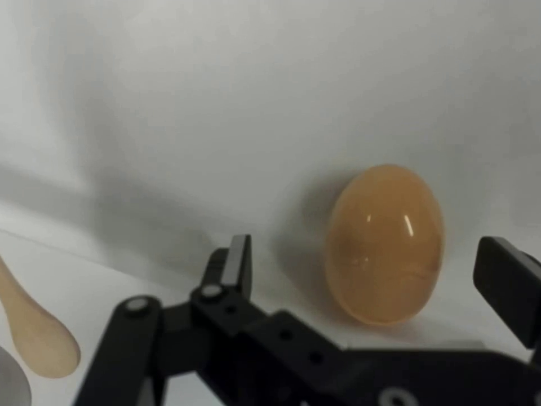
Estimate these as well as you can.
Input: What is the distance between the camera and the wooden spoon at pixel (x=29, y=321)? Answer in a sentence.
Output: The wooden spoon at pixel (x=29, y=321) appears at a camera distance of 214mm.
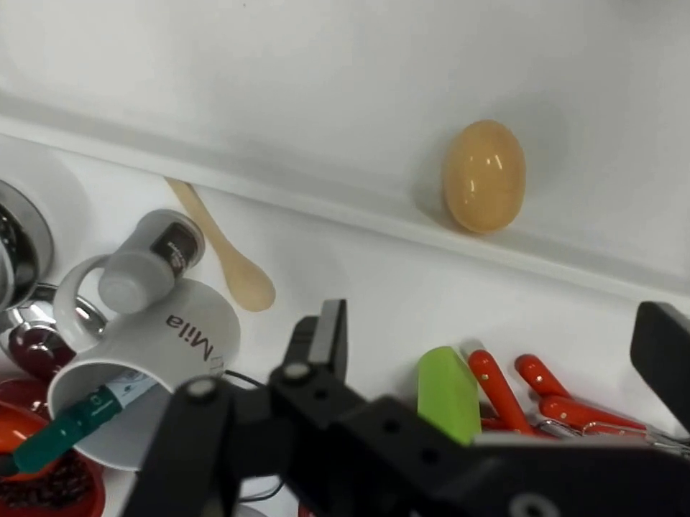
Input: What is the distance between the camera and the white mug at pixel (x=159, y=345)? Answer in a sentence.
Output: The white mug at pixel (x=159, y=345) appears at a camera distance of 319mm.
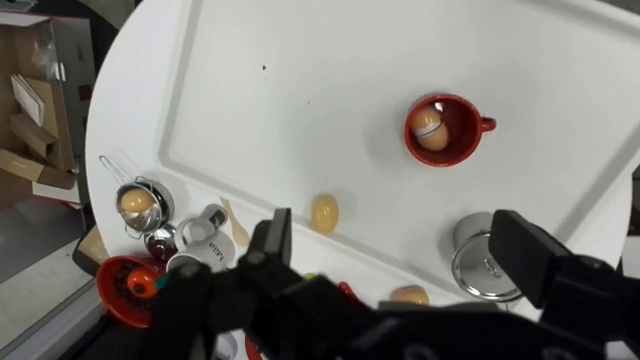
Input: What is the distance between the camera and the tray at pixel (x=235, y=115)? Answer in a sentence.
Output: The tray at pixel (x=235, y=115) appears at a camera distance of 592mm.
